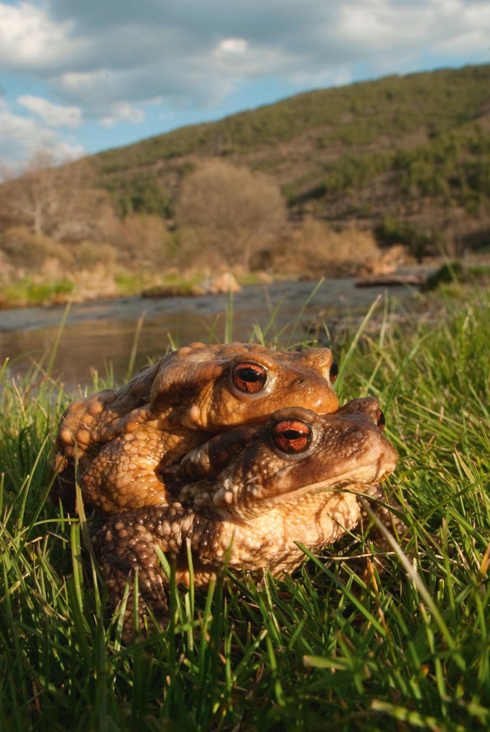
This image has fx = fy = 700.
[request] Find the distance between the toad seen at (251, 500) and the camera.
[a] 0.181 m
[b] 0.121 m
[c] 0.271 m
[reply] [a] 0.181 m
[request] Compute the depth of the toad pair in camera coordinates.
[a] 0.362 m
[b] 0.191 m
[reply] [b] 0.191 m
[request] Compute the depth of the spot at (200, 560) in camera coordinates.
[a] 0.196 m
[b] 0.401 m
[c] 0.823 m
[reply] [a] 0.196 m
[request] Is the spot at (39, 579) in excess of 0.4 m from the lens?
[a] Yes
[b] No
[reply] [b] No
[request] distance from camera to the spot at (191, 389)?
[a] 0.333 m
[b] 0.197 m
[reply] [b] 0.197 m
[request] How far back from the lens is the spot at (279, 472)?
[a] 0.041 m
[b] 0.178 m
[c] 0.019 m
[d] 0.085 m
[reply] [b] 0.178 m
